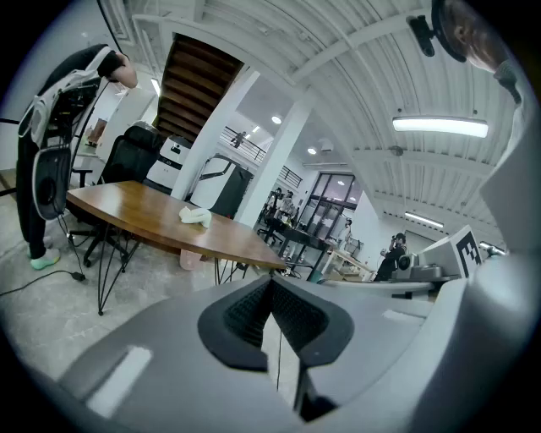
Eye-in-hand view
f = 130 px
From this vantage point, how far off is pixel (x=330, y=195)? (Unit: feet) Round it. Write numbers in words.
twenty-three feet
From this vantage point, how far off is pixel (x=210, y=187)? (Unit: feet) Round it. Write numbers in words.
six feet
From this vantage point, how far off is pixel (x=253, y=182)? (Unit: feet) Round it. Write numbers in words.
five feet
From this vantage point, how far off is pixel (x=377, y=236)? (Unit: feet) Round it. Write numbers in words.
fourteen feet
